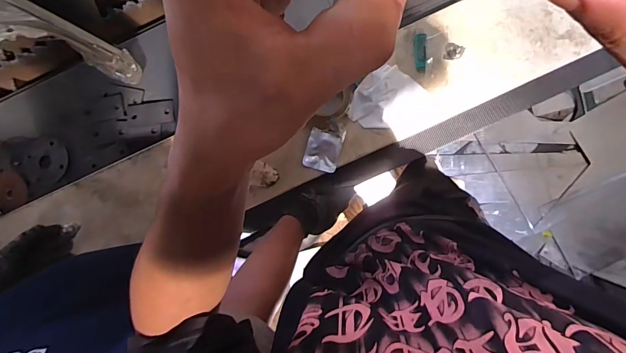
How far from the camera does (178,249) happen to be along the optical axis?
0.23 metres

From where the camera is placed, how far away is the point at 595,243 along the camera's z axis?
1.65 m

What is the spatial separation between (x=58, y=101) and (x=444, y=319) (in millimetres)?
916

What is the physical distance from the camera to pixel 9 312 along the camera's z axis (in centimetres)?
48.1

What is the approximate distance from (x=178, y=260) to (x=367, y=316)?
0.617 feet

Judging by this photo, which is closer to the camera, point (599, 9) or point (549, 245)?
point (599, 9)

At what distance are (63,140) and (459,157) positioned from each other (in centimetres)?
138.6

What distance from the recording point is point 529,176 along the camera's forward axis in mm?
1515

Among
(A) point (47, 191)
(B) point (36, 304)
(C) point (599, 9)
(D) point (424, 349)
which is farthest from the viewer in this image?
(A) point (47, 191)

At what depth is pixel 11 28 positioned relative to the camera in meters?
0.75

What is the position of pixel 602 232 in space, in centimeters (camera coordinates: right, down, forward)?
(130.6, 24.9, 162.4)

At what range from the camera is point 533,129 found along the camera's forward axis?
151.0cm

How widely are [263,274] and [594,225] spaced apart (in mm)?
1749

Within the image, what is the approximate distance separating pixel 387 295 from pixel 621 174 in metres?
1.72

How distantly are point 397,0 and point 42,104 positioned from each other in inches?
38.79

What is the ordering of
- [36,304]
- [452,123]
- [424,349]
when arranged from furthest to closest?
[452,123] → [36,304] → [424,349]

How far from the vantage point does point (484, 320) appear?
11.28 inches

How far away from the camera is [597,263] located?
157.4cm

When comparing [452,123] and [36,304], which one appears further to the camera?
[452,123]

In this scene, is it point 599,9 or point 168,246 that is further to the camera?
point 168,246

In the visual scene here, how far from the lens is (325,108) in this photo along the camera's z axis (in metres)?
0.75

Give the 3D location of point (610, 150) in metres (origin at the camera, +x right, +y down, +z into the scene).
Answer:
(1.318, -0.116, 1.569)

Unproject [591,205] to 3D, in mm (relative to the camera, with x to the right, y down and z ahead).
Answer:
(1291, 129, 1662)
